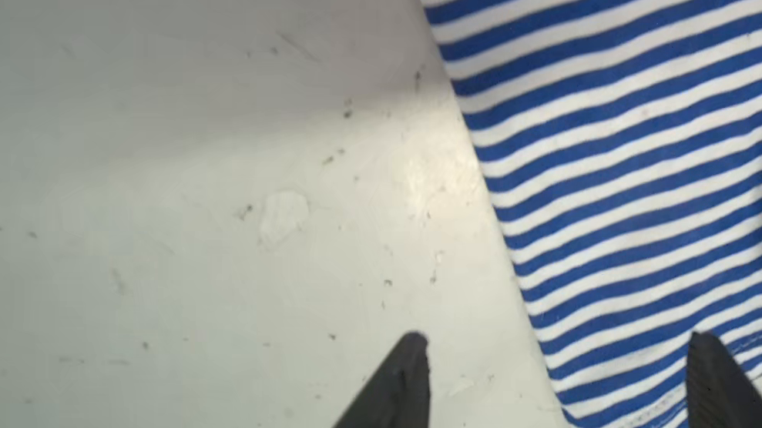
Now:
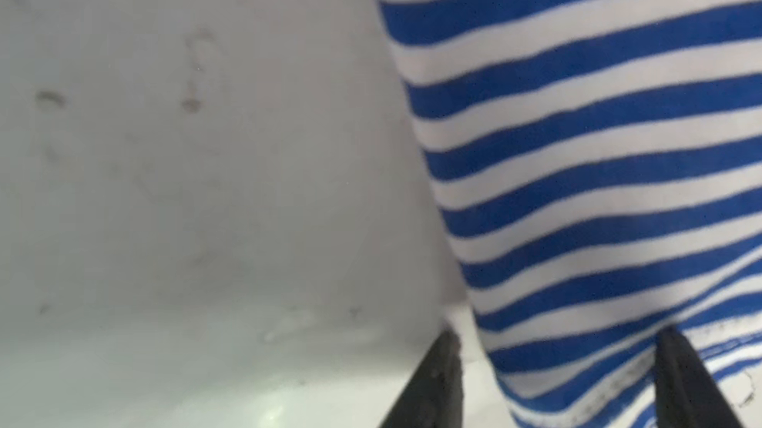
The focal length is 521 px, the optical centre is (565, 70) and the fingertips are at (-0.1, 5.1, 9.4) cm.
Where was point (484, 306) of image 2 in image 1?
[552, 364]
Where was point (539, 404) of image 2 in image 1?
[586, 422]
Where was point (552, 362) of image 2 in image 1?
[592, 396]
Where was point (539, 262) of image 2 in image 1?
[579, 339]
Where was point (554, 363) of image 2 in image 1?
[593, 396]
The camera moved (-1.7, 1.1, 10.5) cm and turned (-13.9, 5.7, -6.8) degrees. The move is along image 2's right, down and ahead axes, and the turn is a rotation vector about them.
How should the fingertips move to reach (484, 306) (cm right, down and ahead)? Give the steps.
Match in image 1: (552, 364)
Lens distortion: small, but non-square pixels can throw off triangulation
Depth ≈ 7.8 cm
Right of the camera ≈ -1.2 cm
Down from the camera ≈ 3.3 cm
Offset = (right, down, depth) - fingertips = (-1.2, 3.3, 7.8) - (-0.1, 5.1, 9.4) = (-1.1, -1.8, -1.6) cm
If I closed now, would that point be between the fingertips? no
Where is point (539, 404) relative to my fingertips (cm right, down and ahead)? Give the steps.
Match in image 1: (586, 422)
Lens distortion: small, but non-square pixels can throw off triangulation
Depth ≈ 8.9 cm
Right of the camera ≈ -0.4 cm
Down from the camera ≈ 5.3 cm
Offset = (right, down, depth) - fingertips = (-0.4, 5.3, 8.9) - (-0.1, 5.1, 9.4) = (-0.3, 0.2, -0.5) cm
If I closed now, would that point be between the fingertips? yes
